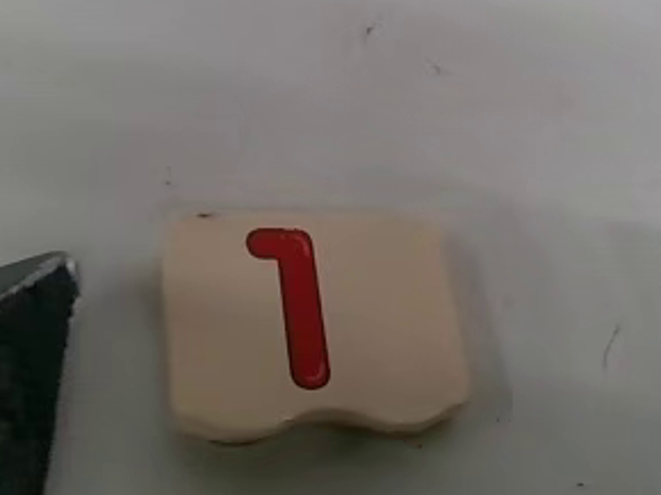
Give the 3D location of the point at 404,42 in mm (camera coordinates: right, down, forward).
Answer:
(12, -32, 141)

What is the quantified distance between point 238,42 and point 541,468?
0.243 ft

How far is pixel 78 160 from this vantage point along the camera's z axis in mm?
120

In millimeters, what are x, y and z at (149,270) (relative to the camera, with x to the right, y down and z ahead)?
(-23, 3, 115)

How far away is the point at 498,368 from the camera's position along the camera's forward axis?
11.7cm

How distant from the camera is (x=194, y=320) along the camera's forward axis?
11.0 cm

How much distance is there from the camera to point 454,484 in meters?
0.11

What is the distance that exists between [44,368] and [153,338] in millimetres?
23

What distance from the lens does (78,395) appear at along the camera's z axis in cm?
10.5

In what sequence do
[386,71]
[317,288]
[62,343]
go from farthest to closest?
[386,71]
[317,288]
[62,343]

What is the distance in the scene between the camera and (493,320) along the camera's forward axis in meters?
0.12

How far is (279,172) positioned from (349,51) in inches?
1.02

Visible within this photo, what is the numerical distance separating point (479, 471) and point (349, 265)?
0.03m

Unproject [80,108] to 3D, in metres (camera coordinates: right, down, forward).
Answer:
(-0.035, -0.020, 0.124)

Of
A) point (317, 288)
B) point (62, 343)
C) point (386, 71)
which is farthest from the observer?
point (386, 71)

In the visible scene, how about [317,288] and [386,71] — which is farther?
[386,71]

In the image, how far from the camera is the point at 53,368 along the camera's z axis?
91 millimetres

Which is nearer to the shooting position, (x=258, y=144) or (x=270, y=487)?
(x=270, y=487)

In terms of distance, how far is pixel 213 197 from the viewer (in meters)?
0.12

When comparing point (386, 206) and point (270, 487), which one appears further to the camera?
point (386, 206)

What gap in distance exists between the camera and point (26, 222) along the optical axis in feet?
0.38

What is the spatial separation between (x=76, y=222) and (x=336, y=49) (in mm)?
49
